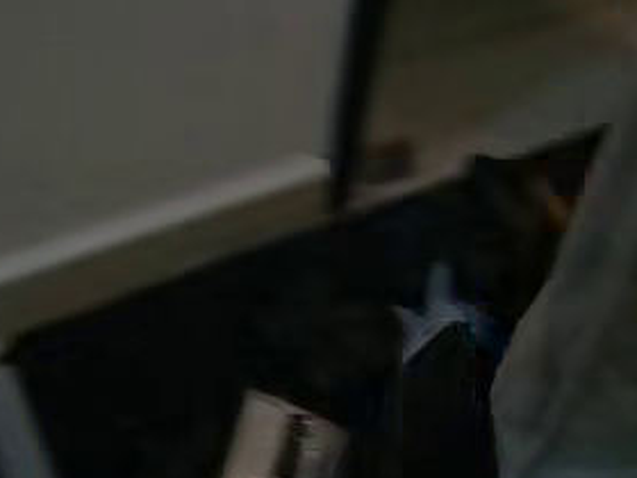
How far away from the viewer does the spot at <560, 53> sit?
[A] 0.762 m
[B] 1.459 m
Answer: A
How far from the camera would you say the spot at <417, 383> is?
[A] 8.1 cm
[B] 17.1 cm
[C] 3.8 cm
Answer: A
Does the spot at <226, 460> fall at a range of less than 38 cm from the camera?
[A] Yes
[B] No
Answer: B
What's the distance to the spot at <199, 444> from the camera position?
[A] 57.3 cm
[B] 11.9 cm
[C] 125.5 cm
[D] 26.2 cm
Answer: A
